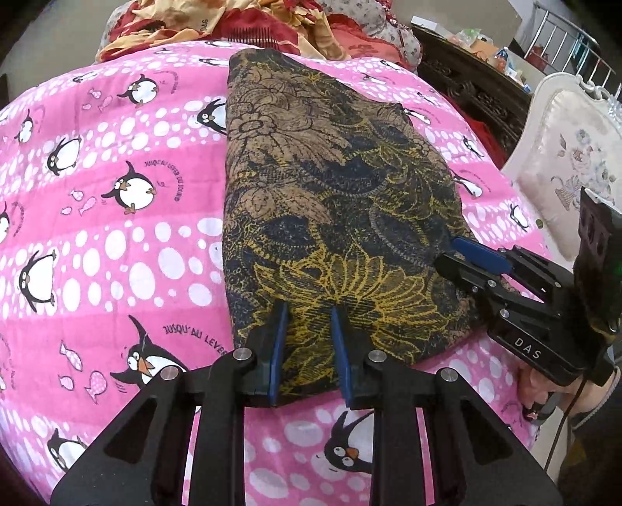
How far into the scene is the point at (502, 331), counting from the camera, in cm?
I'd estimate 12 cm.
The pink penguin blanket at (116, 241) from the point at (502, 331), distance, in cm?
Around 27 cm.
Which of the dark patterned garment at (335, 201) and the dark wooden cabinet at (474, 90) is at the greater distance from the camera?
My answer is the dark wooden cabinet.
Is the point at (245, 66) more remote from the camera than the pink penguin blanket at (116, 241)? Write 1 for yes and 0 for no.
1
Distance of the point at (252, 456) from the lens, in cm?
About 10 cm from the camera.
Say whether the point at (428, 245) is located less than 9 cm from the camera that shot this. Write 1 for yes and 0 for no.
0
